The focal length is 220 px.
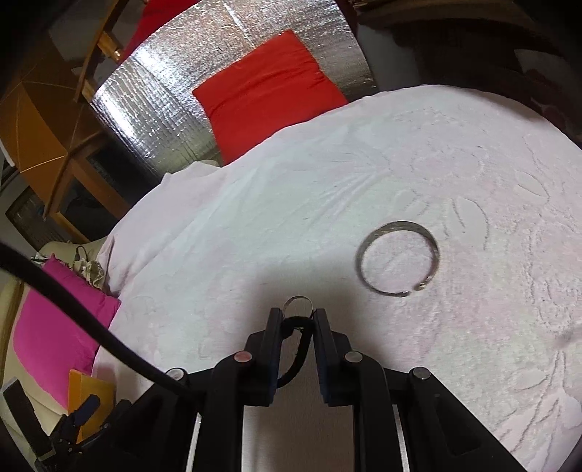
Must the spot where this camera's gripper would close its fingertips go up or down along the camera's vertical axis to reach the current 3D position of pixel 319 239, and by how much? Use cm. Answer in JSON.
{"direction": "up", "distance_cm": 5.1}

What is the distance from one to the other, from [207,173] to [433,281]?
51.6 centimetres

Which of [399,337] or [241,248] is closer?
[399,337]

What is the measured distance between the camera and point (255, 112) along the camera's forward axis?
1.732 feet

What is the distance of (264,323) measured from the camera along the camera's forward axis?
178 millimetres

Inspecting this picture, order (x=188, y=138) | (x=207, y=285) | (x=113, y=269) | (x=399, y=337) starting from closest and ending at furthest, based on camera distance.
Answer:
(x=399, y=337), (x=207, y=285), (x=113, y=269), (x=188, y=138)

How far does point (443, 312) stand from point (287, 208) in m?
0.197

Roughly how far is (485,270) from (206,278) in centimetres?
28.0

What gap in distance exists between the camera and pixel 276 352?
0.265 ft

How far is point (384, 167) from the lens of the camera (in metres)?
0.221

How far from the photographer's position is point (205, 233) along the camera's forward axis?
1.087 ft

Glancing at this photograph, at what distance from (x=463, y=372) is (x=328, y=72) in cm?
86.6

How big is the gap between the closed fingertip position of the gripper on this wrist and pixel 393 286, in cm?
7.0

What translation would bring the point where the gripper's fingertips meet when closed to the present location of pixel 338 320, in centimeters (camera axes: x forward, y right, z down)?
(2.1, 3.0, 0.9)

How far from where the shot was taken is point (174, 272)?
31.7 centimetres

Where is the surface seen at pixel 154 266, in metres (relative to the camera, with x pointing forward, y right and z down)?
(0.389, -0.282, 0.022)

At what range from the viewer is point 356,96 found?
661 millimetres

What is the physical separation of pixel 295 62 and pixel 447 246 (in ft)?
2.212

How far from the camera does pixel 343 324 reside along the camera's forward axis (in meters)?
0.147

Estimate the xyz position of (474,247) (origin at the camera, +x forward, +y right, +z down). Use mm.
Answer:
(126, 133, -6)

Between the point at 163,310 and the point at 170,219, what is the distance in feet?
0.799

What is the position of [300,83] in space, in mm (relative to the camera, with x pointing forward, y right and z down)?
(492, 16, -483)

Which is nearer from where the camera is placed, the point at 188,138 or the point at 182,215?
the point at 182,215

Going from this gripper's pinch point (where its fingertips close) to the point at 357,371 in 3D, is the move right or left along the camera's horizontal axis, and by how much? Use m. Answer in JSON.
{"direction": "right", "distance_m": 0.021}

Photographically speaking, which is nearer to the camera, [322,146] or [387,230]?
[387,230]

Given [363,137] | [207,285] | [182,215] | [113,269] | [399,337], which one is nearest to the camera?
[399,337]

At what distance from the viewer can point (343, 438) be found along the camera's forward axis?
3.93 inches
